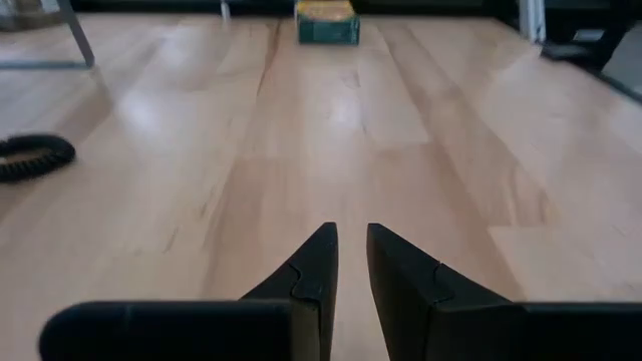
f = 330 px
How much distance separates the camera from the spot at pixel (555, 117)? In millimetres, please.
261 millimetres
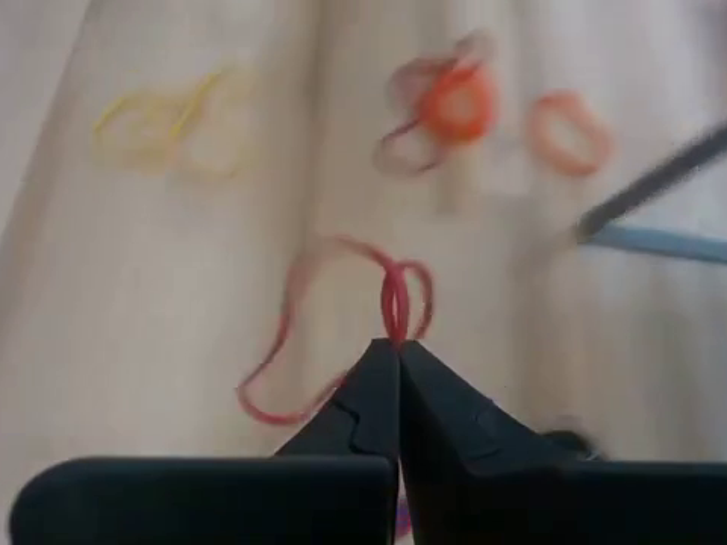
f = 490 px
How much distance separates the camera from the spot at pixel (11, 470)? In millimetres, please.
185 millimetres
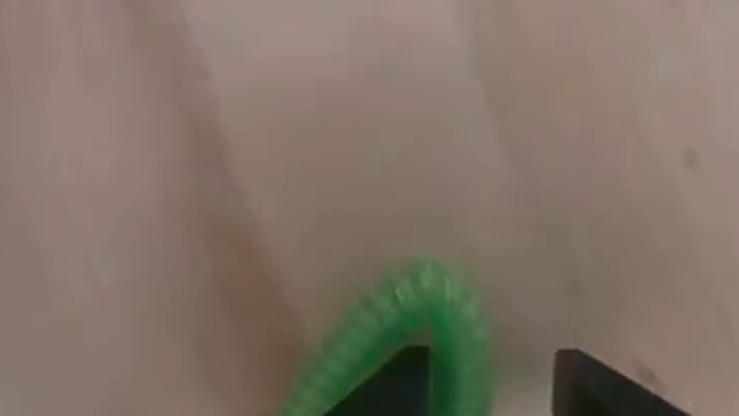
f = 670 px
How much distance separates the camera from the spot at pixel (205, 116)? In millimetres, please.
108 millimetres
